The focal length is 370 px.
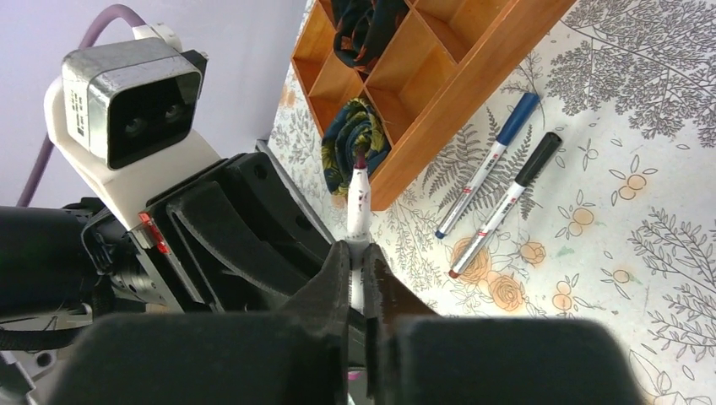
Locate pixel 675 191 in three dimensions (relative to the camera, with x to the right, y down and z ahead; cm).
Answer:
(17.8, -0.9, 20.5)

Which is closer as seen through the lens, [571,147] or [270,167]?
[270,167]

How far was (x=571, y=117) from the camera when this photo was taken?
25.1 cm

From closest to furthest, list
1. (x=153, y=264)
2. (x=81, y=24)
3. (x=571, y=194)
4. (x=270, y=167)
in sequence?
(x=153, y=264)
(x=270, y=167)
(x=571, y=194)
(x=81, y=24)

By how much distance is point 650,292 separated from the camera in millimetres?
212

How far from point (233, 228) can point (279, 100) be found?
20.70 inches

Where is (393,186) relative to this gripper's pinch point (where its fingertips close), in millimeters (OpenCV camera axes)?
(33, -38, 216)

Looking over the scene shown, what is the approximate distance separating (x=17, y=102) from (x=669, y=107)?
729 mm

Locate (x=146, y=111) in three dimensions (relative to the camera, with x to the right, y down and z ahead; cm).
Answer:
(-8.3, -3.7, 14.0)

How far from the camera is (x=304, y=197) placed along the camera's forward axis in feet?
1.828

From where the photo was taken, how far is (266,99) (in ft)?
2.241

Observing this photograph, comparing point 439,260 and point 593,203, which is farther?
point 439,260

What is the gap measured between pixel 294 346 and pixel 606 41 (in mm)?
286

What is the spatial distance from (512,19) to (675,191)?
145 millimetres

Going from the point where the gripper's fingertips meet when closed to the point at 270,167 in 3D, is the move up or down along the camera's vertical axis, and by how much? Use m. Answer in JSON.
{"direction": "up", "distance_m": 0.037}

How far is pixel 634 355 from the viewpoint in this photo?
0.217 meters

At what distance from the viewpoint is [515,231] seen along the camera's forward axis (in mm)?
281

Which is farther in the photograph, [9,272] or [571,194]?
[571,194]

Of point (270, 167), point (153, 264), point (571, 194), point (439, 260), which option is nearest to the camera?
point (153, 264)

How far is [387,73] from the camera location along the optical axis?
0.357 m

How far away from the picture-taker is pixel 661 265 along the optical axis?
0.209 meters

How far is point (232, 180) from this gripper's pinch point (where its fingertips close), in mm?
71

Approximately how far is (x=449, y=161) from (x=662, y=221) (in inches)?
6.47

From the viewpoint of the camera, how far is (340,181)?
371 mm

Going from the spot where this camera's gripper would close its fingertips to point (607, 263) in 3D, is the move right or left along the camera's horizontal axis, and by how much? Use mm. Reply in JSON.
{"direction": "right", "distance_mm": 157}

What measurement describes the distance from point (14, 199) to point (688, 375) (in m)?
0.822

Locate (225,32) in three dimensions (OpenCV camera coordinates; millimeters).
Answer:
(-218, -282, 587)
